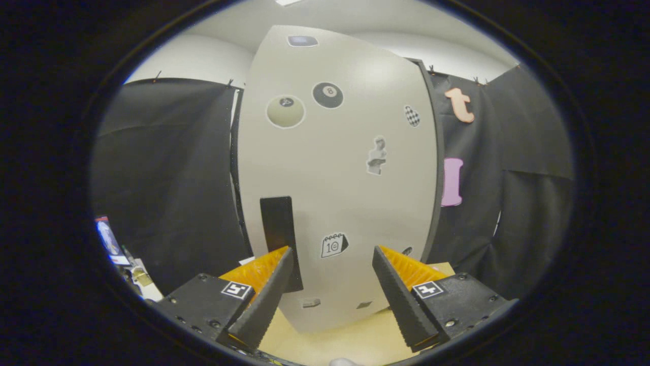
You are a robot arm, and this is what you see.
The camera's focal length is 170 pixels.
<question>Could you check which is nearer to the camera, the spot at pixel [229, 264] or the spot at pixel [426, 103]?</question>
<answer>the spot at pixel [426, 103]</answer>
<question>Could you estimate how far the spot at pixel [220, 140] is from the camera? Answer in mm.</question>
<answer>approximately 883 millimetres</answer>
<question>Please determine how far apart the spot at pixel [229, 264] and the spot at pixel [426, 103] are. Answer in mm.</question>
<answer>approximately 1376 millimetres</answer>
